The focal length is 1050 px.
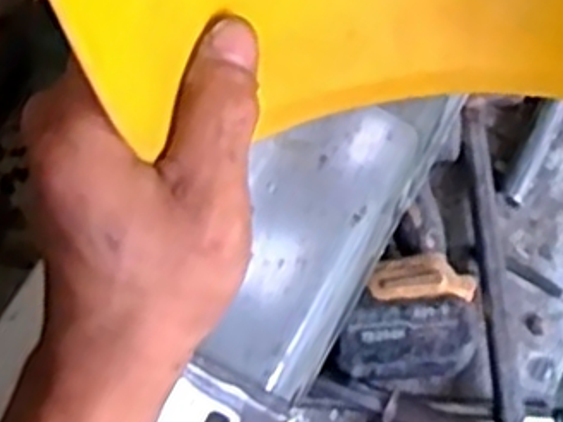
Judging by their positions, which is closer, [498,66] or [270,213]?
[498,66]

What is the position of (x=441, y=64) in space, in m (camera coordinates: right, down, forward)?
(0.060, -0.055, 0.386)

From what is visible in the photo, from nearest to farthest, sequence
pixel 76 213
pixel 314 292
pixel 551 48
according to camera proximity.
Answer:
pixel 76 213 → pixel 551 48 → pixel 314 292

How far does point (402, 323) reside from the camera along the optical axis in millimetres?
837

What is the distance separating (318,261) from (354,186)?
39 millimetres

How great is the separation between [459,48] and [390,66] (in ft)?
0.09

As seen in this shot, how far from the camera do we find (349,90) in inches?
15.03

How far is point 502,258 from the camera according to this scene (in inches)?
35.58

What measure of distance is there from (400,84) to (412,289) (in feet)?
1.56

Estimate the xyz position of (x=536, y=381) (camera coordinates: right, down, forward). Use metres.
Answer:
(0.217, 0.145, 0.893)

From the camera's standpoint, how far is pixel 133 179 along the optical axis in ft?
0.98

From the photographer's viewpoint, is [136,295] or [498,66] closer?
[136,295]

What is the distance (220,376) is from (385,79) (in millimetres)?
146

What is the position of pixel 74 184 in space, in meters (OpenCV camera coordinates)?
(-0.058, -0.008, 0.298)

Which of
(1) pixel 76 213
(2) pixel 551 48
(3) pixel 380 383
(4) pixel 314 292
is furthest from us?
(3) pixel 380 383

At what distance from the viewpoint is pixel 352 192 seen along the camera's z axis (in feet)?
1.57

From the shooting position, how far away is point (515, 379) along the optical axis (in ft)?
2.85

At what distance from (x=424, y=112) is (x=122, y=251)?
0.753 ft

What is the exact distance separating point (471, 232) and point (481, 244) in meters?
0.02

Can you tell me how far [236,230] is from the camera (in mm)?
314

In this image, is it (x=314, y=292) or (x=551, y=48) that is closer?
(x=551, y=48)

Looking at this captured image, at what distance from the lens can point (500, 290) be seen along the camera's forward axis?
89.6 cm

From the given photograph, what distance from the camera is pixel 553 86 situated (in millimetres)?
389
